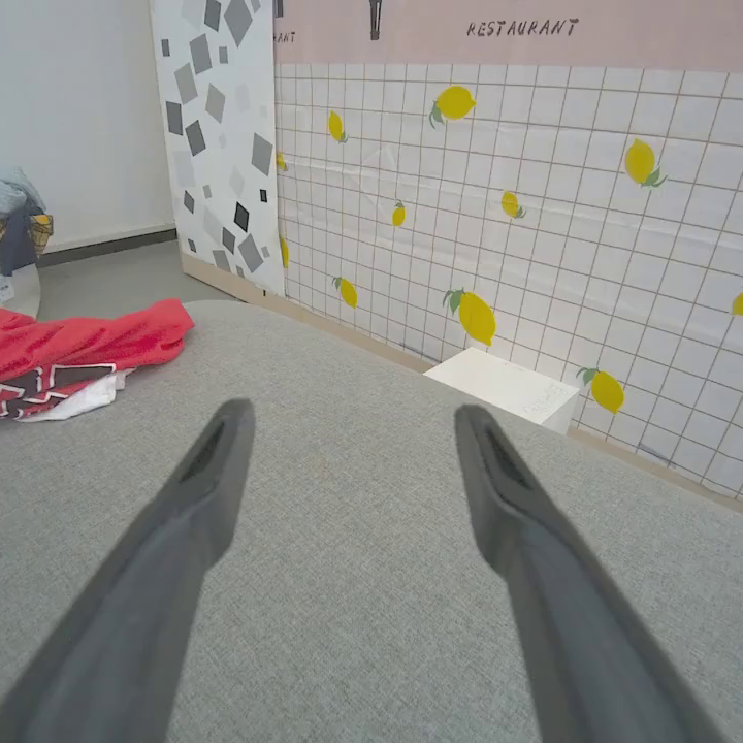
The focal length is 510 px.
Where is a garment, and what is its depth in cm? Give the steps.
Position in the image: (6, 356)
Edges: (12, 310), (12, 417)
Size in the image = 417 − 310 = 107 px
Actual size ≈ 7.8 cm
Distance = focal length × actual size / size in the image = 510 × 7.8 / 107 = 37.2 cm
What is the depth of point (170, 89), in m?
1.42
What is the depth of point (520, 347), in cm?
93.9
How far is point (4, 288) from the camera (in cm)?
133.1
